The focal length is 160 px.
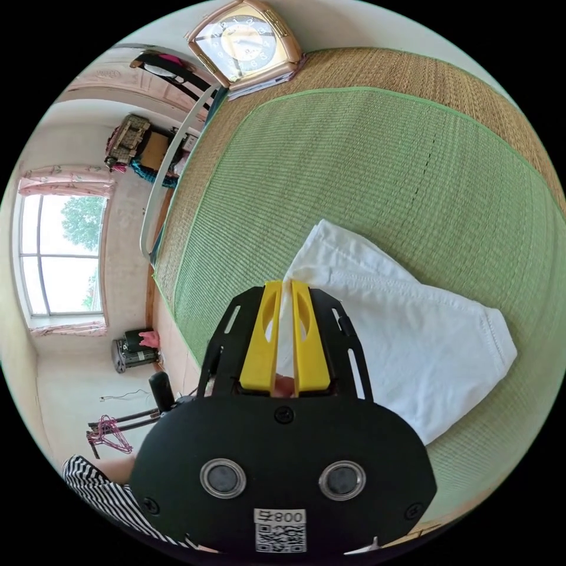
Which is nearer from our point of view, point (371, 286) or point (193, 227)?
point (371, 286)

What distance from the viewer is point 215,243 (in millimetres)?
361

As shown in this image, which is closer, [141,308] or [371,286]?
[371,286]

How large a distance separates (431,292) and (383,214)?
0.11 m

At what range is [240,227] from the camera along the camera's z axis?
311mm

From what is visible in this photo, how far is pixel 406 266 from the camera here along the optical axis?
0.526ft

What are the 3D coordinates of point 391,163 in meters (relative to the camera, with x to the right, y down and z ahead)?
(0.144, -0.168, 0.154)

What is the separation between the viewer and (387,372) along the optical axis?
0.549 feet

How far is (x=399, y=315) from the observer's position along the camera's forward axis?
161 mm

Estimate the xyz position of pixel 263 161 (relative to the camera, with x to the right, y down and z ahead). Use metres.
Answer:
(-0.043, -0.258, 0.276)

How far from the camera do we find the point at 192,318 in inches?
16.94

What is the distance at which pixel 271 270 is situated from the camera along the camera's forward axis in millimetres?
270

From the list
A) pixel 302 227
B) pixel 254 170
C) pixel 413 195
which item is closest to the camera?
pixel 413 195

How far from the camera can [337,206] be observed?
0.671 feet

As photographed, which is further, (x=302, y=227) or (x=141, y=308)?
(x=141, y=308)

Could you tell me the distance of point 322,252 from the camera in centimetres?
21.0

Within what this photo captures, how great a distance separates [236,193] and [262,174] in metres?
0.08

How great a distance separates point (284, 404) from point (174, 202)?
786 millimetres

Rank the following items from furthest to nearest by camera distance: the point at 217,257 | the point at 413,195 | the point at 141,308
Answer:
the point at 141,308 → the point at 217,257 → the point at 413,195

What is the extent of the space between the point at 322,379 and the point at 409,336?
0.531 feet

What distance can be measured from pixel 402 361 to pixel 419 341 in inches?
1.26

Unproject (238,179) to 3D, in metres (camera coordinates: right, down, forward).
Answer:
(-0.106, -0.247, 0.318)

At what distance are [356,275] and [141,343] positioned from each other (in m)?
3.78
